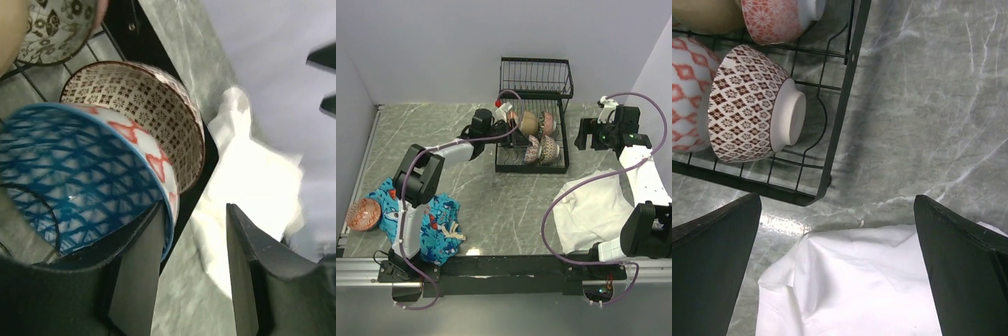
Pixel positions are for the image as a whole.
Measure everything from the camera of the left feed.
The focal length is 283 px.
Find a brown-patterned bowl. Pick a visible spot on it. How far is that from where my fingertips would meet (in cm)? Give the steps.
Where the fingertips would meet: pixel (196, 208), depth ≈ 14.9 cm
Brown-patterned bowl: pixel (150, 108), depth ≈ 19.4 cm
Forward = object depth - fingertip depth = 19.4 - 14.9 = 4.5 cm
Right of the fingertips ≈ -3.3 cm
Down from the fingertips ≈ -6.3 cm
Straight-line distance = sqrt(forward^2 + right^2 + down^2) = sqrt(4.5^2 + (-3.3)^2 + (-6.3)^2) = 8.4 cm
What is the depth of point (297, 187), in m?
0.57
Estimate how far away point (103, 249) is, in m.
0.08
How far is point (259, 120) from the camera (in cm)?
64.1
